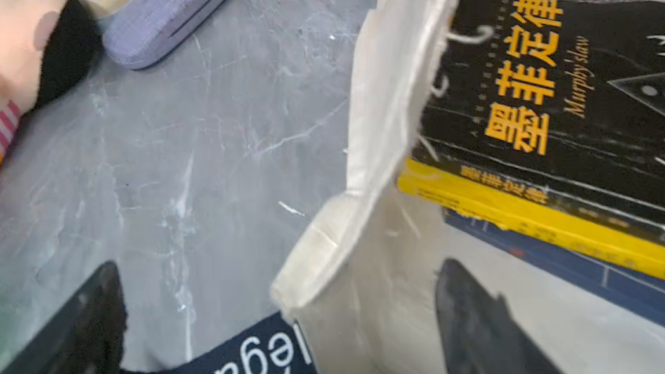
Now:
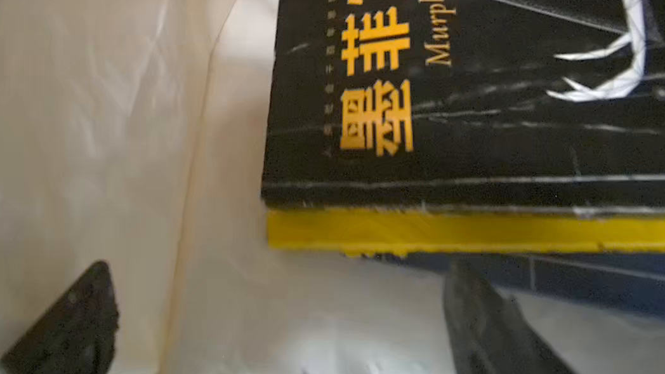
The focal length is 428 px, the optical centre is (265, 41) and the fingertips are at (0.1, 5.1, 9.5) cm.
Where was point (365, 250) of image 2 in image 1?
[475, 212]
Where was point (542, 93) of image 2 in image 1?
[651, 157]
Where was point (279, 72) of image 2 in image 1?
[442, 73]
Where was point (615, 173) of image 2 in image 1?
out of view
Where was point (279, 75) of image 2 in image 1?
[442, 75]
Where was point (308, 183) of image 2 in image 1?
[454, 145]
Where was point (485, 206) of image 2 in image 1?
[595, 203]
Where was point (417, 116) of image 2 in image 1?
[551, 137]
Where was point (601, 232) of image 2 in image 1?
out of view
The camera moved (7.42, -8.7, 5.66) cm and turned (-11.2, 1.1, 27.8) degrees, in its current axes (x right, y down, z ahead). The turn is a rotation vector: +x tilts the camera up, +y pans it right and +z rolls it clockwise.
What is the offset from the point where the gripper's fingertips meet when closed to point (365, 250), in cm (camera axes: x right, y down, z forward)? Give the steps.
In image 1: (475, 212)
Lens distortion: small
Without the rotation = (475, 212) rotated by (11.2, -1.1, -27.8) degrees = (492, 15)
Disparity in y = 15 - 250 = -235 px
Pixels from centre = 15 - 41 = -26 px
Depth = (focal length * move down - pixels from centre * move ahead) / disparity = (428 * (-8.7) - (-26) * 5.66) / (-235) = (-3723.6 - (-147.16)) / (-235) = -3576.44 / (-235) = 15.2 cm
Right of the camera: about 3.5 cm
Down from the camera: about 6.9 cm
Offset = (right, down, depth) - fingertips = (3.5, 6.9, 15.2) - (0.1, 5.1, 9.5) = (3.4, 1.8, 5.7) cm
If I closed now, would that point be between the fingertips? no
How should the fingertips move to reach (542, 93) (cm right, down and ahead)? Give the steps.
In image 1: (651, 157)
Lens distortion: small
Without the rotation = (651, 157) rotated by (11.2, -1.1, -27.8) degrees = (630, -115)
Disparity in y = -115 - 93 = -208 px
Pixels from centre = -115 - 41 = -156 px
Depth = (focal length * move down - pixels from centre * move ahead) / disparity = (428 * (-8.7) - (-156) * 5.66) / (-208) = (-3723.6 - (-882.96)) / (-208) = -2840.64 / (-208) = 13.7 cm
Right of the camera = (x - centre x) * depth / focal length = (542 - 265) * 13.7 / 428 = 8.9 cm
Down from the camera = (y - centre y) * depth / focal length = (93 - 41) * 13.7 / 428 = 1.7 cm
Offset = (right, down, depth) - fingertips = (8.9, 1.7, 13.7) - (0.1, 5.1, 9.5) = (8.8, -3.4, 4.2) cm
If I closed now, would that point be between the fingertips? no
